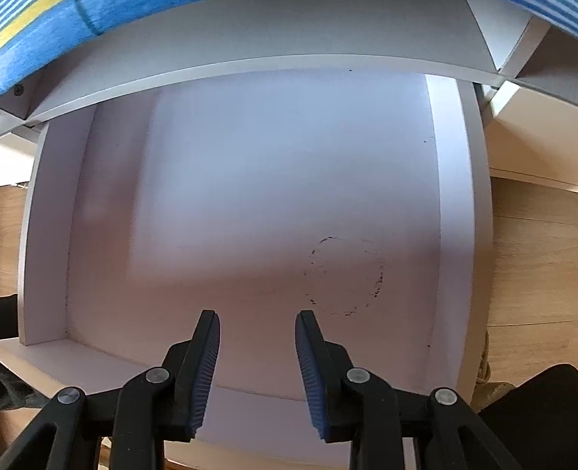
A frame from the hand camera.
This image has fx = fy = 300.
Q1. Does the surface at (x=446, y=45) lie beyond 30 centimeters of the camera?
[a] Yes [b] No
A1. b

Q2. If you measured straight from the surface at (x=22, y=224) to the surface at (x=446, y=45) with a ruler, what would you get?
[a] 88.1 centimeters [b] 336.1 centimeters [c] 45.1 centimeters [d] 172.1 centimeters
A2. c

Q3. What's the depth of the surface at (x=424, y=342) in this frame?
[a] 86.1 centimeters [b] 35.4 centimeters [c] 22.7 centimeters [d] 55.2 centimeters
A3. c

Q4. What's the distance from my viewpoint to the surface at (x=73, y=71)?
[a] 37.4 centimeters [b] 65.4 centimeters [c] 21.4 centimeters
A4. c

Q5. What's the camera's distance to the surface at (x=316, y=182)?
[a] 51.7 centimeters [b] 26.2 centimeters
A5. b

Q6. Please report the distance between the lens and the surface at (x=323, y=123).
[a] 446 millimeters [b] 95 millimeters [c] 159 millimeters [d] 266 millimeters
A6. d

